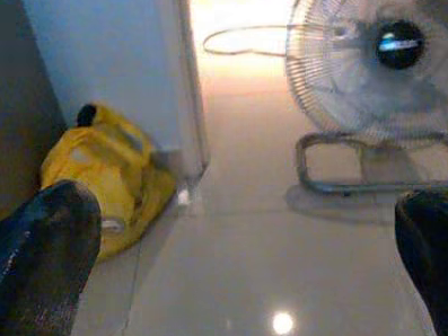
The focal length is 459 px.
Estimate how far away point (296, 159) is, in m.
1.21
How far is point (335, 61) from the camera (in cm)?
101.2
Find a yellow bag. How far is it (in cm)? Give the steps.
Location: (107, 173)
Edges: (69, 129), (147, 227)
Apparent size = √((147 - 69)² + (227 - 129)²) = 125 px
Physical size ≈ 26.9 cm
Depth = focal length · physical size / apparent size = 459 · 26.9 / 125 = 98.8 cm
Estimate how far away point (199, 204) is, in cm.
112.2
